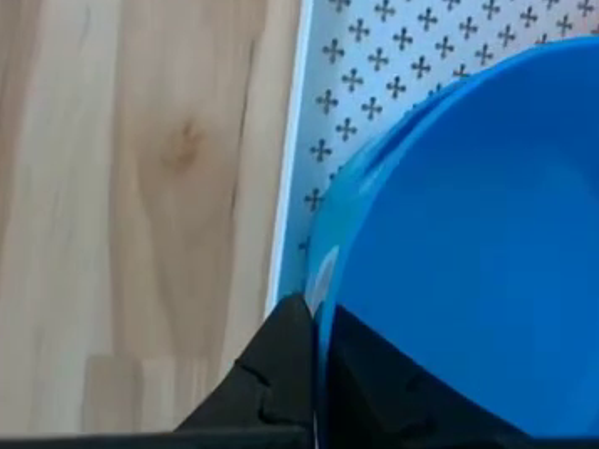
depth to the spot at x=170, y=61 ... 162 millimeters
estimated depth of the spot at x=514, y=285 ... 148 millimeters
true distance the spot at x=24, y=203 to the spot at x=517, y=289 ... 140 millimeters
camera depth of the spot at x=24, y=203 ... 153 millimeters
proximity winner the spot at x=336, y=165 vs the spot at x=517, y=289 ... The spot at x=517, y=289
